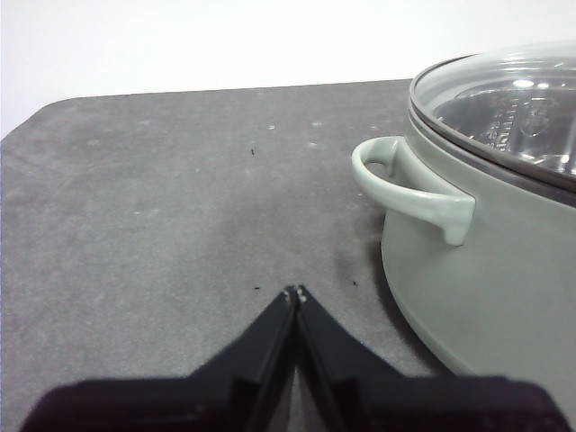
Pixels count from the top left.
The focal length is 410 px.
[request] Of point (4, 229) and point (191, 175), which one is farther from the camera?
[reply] Point (191, 175)
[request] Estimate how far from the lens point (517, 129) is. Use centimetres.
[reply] Approximately 30.1 cm
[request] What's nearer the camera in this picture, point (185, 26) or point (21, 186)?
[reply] Point (21, 186)
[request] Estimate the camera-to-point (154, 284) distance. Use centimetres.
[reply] Approximately 31.1 cm
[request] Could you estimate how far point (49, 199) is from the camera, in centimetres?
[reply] Approximately 42.4 cm
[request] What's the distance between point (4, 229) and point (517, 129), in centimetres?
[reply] Approximately 44.6 cm
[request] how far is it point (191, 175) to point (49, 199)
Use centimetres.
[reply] Approximately 14.4 cm
